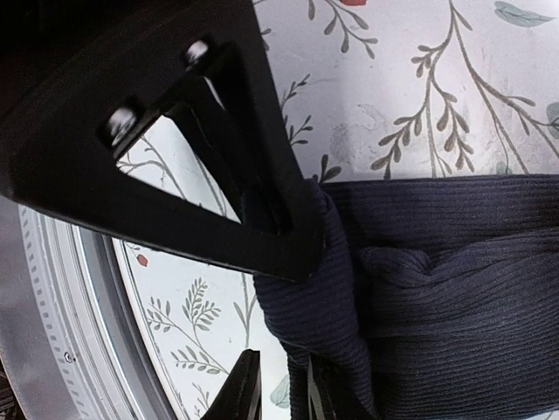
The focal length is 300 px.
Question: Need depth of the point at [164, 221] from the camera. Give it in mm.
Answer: The point at [164, 221] lies at roughly 50 mm from the camera.

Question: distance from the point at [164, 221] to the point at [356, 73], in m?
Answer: Going straight from the point at [164, 221] to the point at [356, 73] covers 0.085 m.

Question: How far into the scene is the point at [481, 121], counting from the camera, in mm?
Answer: The point at [481, 121] is at a depth of 81 mm.

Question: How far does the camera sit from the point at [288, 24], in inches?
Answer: From the lens, the point at [288, 24] is about 4.2 in away.

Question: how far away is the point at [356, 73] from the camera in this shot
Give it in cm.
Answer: Relative to the camera, the point at [356, 73] sits at a depth of 9.8 cm.

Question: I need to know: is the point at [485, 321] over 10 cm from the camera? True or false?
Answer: False

